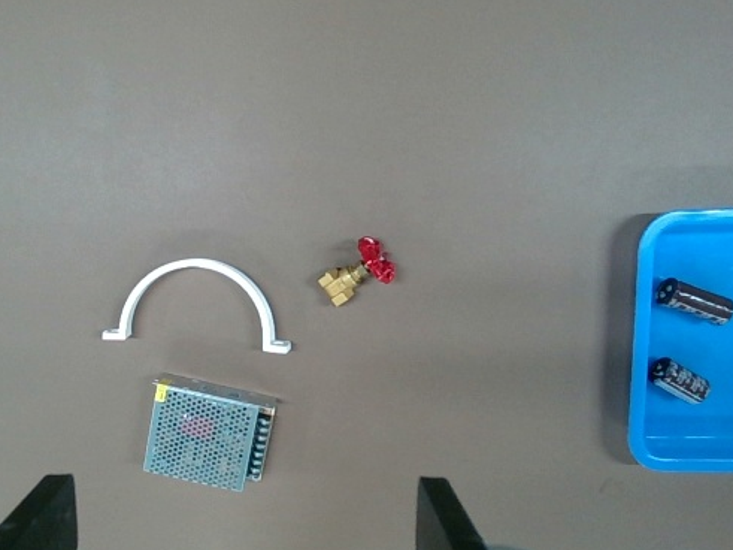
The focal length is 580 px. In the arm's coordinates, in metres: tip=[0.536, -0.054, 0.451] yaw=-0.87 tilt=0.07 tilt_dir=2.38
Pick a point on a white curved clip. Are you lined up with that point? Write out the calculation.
White curved clip: pixel (272, 344)
Going straight down, the gripper lands at: (302, 307)
Offset right in the image ≈ -0.031 m
Offset up in the image ≈ -0.035 m
Image right, in the arm's axes = (cos(yaw), sin(yaw)) = (cos(-0.87), sin(-0.87)) = (0.645, -0.764)
Image up, in the arm's axes = (-sin(yaw), cos(yaw)) = (0.764, 0.645)
Move = offset right × image right + offset up × image up = -0.031 × (0.645, -0.764) + (-0.035) × (0.764, 0.645) = (-0.047, 0.001) m
Target = tip + move = (0.536, -0.054) + (-0.047, 0.001) = (0.489, -0.053) m
Length of the move = √((-0.047)² + 0.001²) = 0.047 m
Lined up (within 0.02 m)? 0.047 ≥ 0.02, so no
